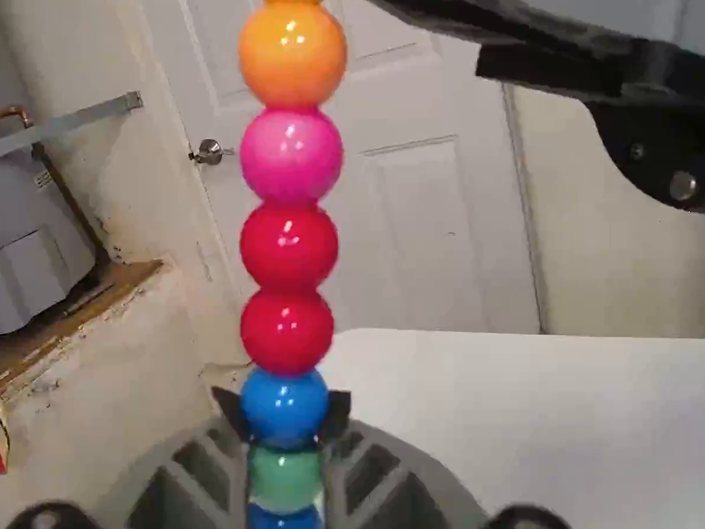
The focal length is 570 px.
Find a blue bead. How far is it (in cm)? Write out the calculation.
Position in the image: (280, 407)
Edges: (241, 406), (326, 411)
Size in the image = sqrt((326 - 241)^2 + (411 - 406)^2) = 85 px
Actual size: about 1.8 cm
Distance = focal length * actual size / size in the image = 570 * 1.8 / 85 = 12.1 cm
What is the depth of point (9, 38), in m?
1.551
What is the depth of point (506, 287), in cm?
129.1
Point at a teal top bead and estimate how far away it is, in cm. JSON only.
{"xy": [285, 475], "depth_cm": 11.9}
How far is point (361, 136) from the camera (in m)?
1.308
